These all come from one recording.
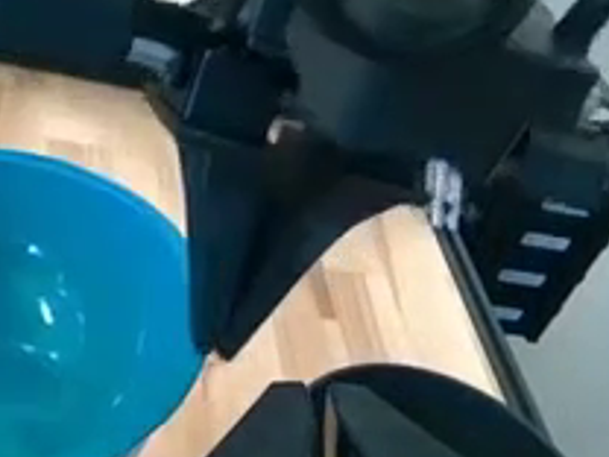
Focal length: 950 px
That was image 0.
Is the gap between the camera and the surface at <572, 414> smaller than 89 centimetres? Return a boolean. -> false
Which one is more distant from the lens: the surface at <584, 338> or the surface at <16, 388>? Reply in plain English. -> The surface at <584, 338>, I'd say.
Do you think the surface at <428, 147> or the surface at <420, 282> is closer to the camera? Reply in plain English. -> The surface at <428, 147> is nearer the lens.
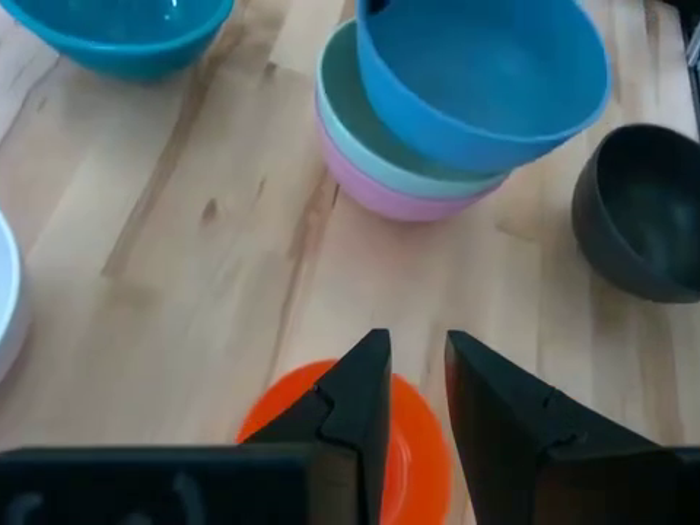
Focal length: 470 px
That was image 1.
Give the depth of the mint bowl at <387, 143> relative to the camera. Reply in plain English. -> The camera is 28 centimetres from the mint bowl at <387, 143>.
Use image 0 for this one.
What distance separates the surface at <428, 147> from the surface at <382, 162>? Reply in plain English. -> Roughly 5 centimetres in a straight line.
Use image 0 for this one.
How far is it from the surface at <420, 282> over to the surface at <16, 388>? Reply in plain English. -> Looks like 35 centimetres.
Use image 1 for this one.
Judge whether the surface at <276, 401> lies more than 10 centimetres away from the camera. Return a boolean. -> true
